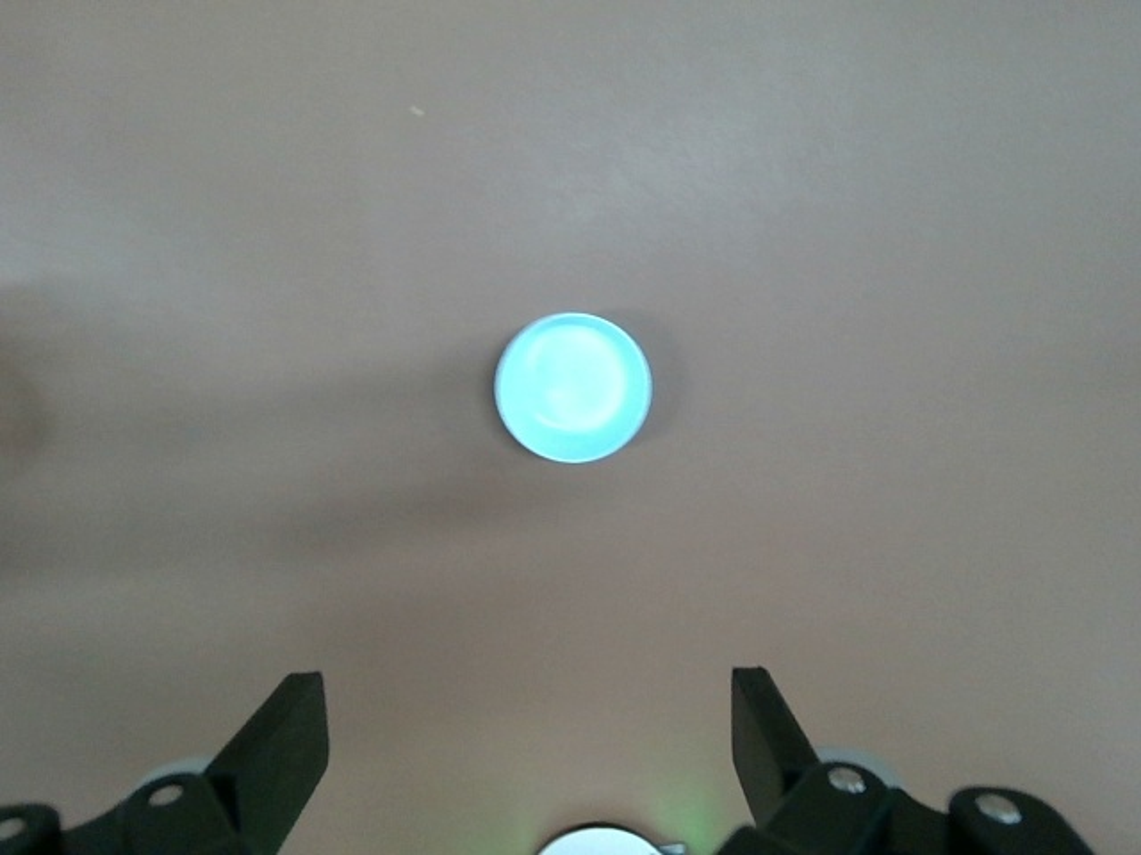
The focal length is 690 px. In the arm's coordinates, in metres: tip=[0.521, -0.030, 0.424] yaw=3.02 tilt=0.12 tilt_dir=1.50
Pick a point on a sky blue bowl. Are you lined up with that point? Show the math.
Sky blue bowl: pixel (573, 374)
Where the gripper would land: (552, 382)
Error right in the picture: about 0.016 m
Error up in the picture: about 0.006 m
Picture right, in the arm's axes = (cos(yaw), sin(yaw)) = (cos(3.02), sin(3.02)) = (-0.993, 0.121)
Picture up, in the arm's axes = (-sin(yaw), cos(yaw)) = (-0.121, -0.993)
Move = error right * picture right + error up * picture up = 0.016 * (-0.993, 0.121) + 0.006 * (-0.121, -0.993) = (-0.017, -0.004) m
Goal = tip + move = (0.521, -0.030) + (-0.017, -0.004) = (0.504, -0.034) m
Distance to move = sqrt((-0.017)^2 + (-0.004)^2) = 0.017 m
Lined up (within 0.02 m)? 0.017 < 0.02, so yes
